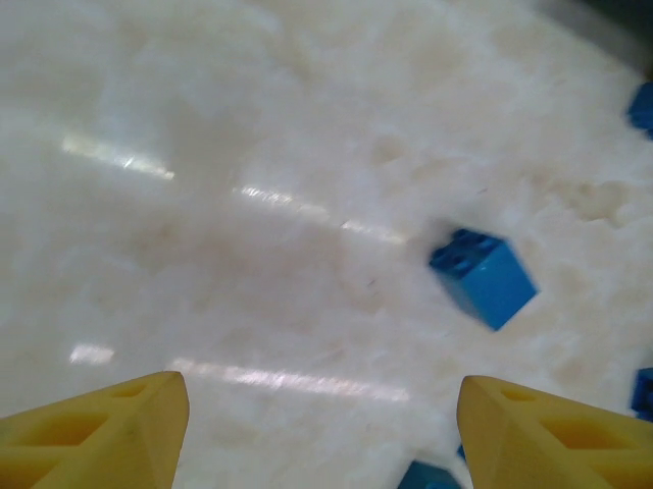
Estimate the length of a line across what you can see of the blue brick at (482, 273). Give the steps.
Real size ≈ 4.9 cm
Edges: (451, 241), (518, 311)
Apparent size = √((518 − 451)² + (311 − 241)²) = 97 px
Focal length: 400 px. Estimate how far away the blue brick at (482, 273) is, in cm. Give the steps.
Depth = focal length × real size / apparent size = 400 × 4.9 / 97 = 20.2 cm
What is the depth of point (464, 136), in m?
0.21
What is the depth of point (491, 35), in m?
0.20
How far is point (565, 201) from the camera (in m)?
0.24
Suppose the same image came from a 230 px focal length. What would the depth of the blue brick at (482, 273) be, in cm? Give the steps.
Depth = focal length × real size / apparent size = 230 × 4.9 / 97 = 11.6 cm
